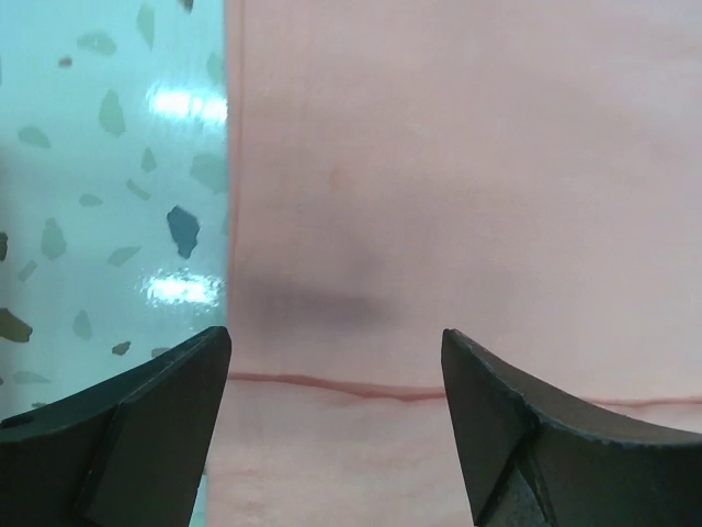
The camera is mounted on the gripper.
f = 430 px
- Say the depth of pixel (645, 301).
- 21.4cm.
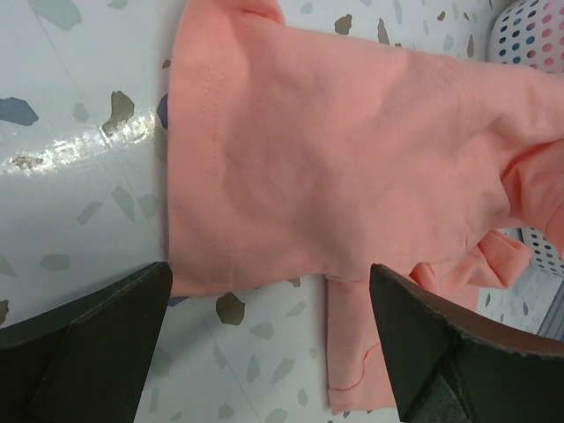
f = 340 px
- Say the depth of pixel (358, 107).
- 15.8cm.
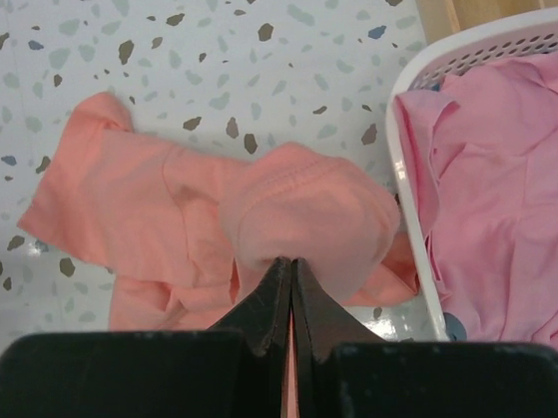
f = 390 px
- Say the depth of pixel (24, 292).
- 38.6cm.
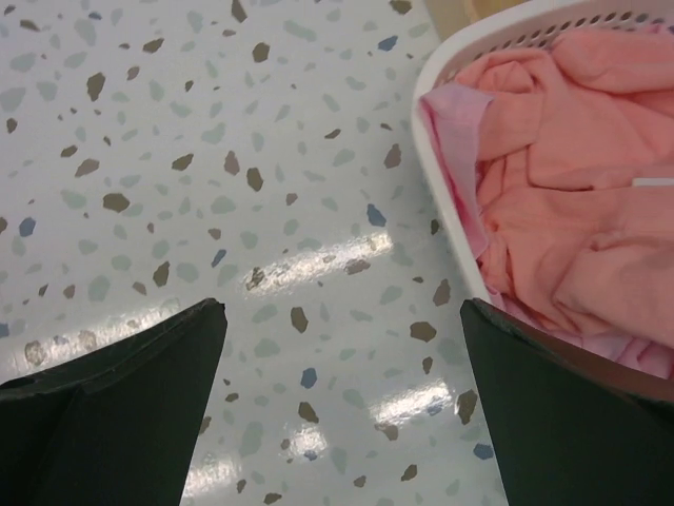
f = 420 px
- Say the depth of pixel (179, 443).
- 11.1cm.
